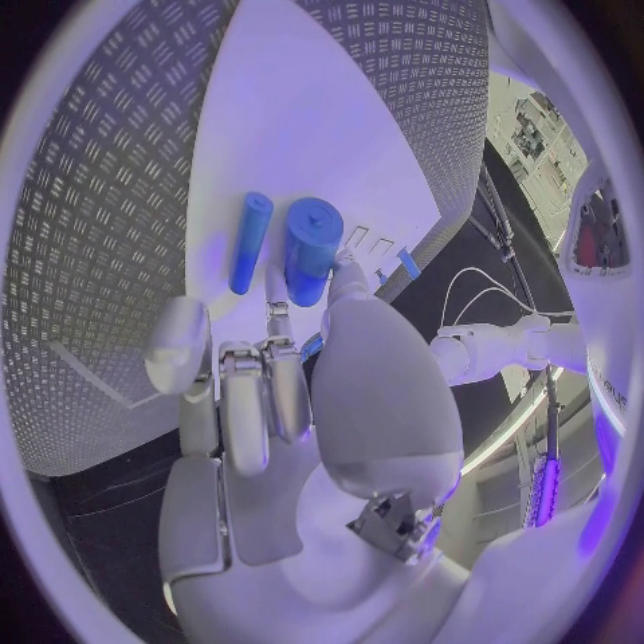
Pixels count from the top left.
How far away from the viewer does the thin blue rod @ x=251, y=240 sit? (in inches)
3.4
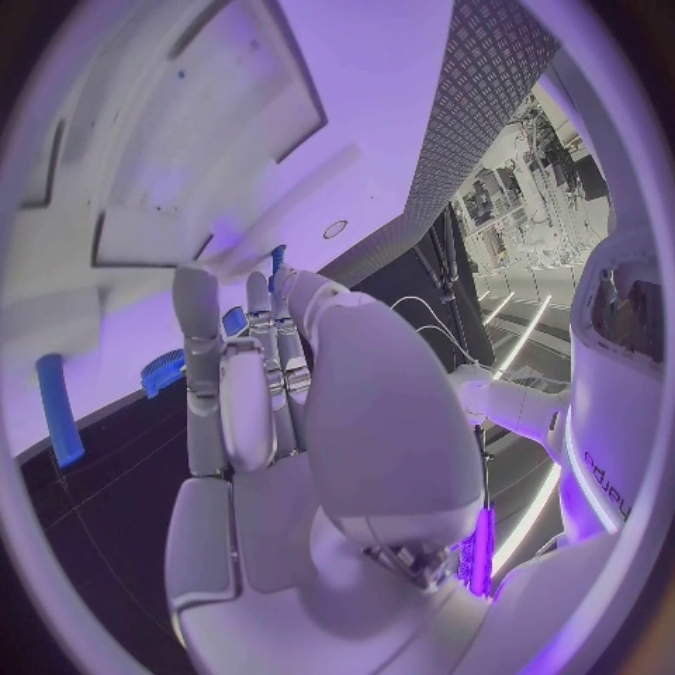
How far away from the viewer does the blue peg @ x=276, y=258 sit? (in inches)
4.9
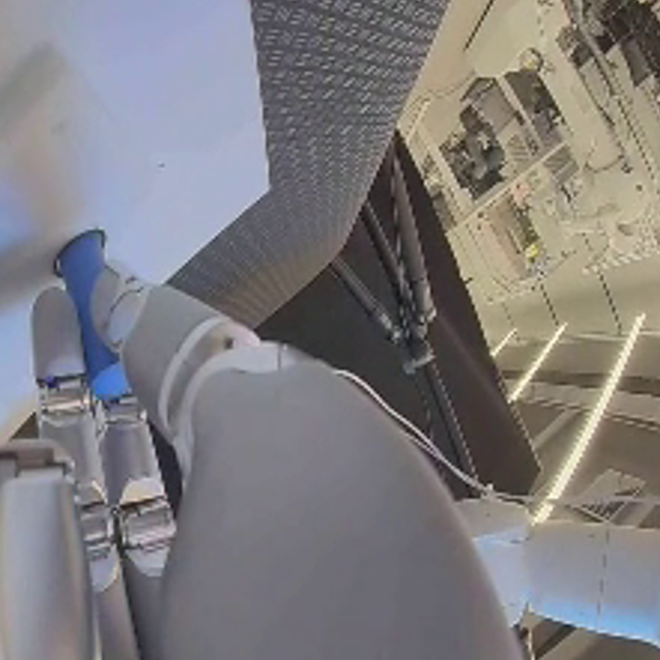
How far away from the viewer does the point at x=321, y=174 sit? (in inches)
11.2
